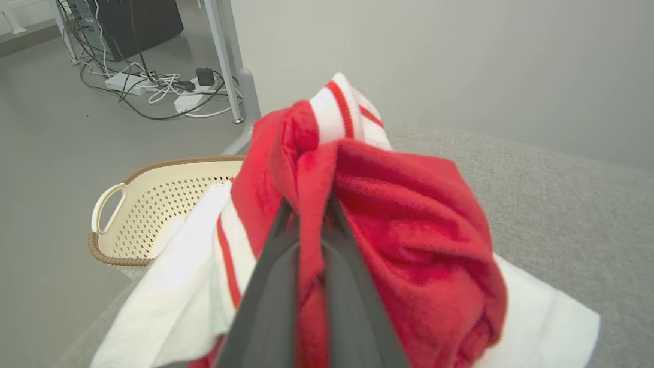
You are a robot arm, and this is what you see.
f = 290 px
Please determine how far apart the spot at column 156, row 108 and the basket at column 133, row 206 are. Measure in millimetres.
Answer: I'd say 628 mm.
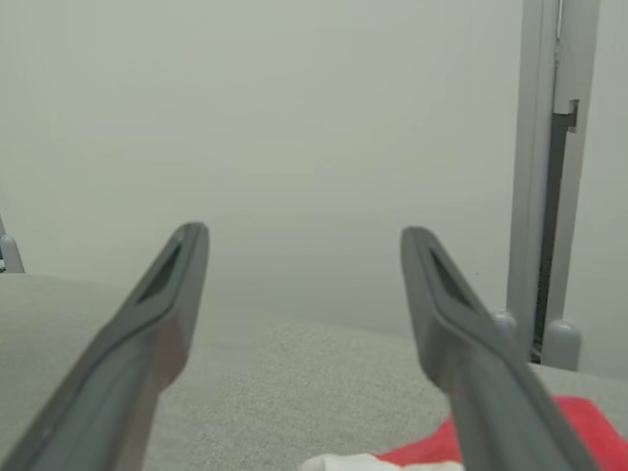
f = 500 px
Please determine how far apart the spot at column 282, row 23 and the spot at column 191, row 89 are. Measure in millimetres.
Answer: I'd say 171 mm.
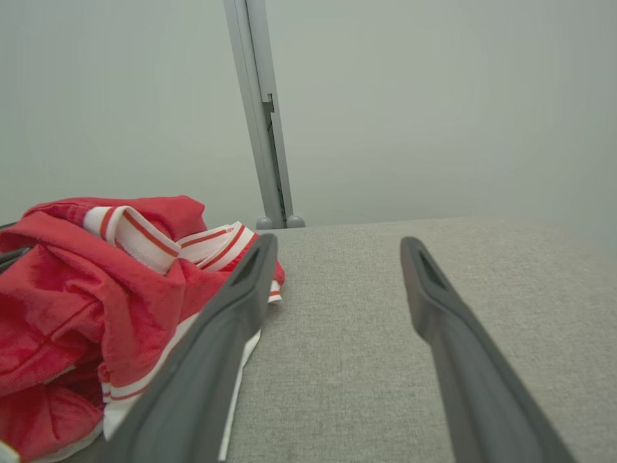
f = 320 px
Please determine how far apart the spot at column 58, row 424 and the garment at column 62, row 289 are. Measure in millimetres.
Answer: I'd say 72 mm.
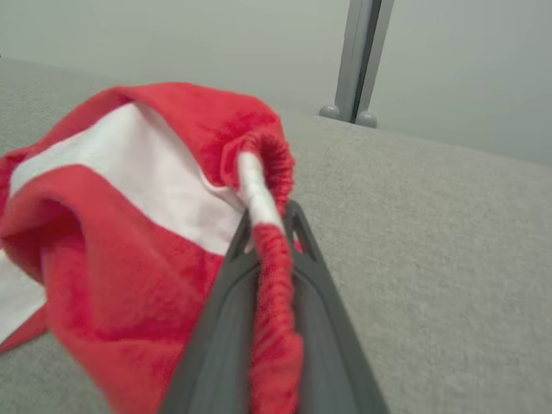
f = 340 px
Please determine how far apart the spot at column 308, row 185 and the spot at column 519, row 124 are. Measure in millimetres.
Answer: I'd say 455 mm.
